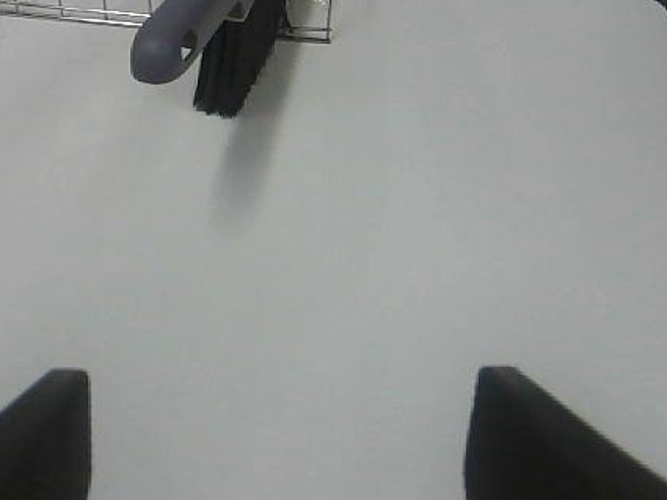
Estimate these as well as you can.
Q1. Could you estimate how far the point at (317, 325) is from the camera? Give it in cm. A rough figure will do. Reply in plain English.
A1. The estimated depth of the point at (317, 325) from the camera is 45 cm.

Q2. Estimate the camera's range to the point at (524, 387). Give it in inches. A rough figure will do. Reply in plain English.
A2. The point at (524, 387) lies at roughly 4 in from the camera.

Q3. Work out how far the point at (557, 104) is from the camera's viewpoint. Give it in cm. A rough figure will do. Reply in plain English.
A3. The z-distance from the camera to the point at (557, 104) is 62 cm.

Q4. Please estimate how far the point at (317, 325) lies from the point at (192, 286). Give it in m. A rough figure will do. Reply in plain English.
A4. distance from the point at (317, 325) to the point at (192, 286) is roughly 0.08 m

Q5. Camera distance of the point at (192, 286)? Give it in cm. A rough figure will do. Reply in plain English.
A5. Seen from the camera, the point at (192, 286) lies at a depth of 46 cm.

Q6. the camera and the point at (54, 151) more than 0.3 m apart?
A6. Yes.

